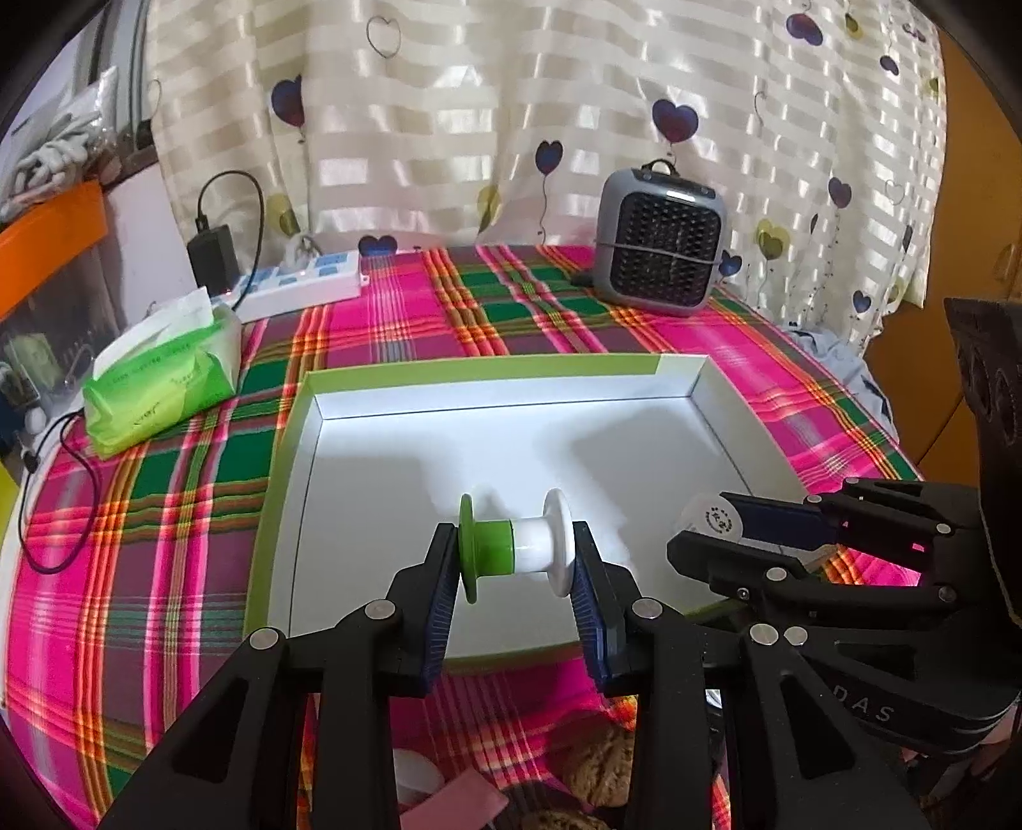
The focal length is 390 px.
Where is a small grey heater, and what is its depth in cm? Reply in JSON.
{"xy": [662, 226], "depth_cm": 28.2}
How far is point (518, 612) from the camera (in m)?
0.14
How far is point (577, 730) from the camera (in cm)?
11.0
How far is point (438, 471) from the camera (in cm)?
19.0
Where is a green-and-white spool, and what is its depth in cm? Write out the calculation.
Position in the image: (509, 546)
Edge pixels: (459, 549), (573, 541)
Apparent span = sqrt((573 - 459)^2 + (549 - 541)^2) = 114 px
True span: about 3.1 cm
Depth = focal length * true span / apparent span = 390 * 3.1 / 114 = 10.6 cm
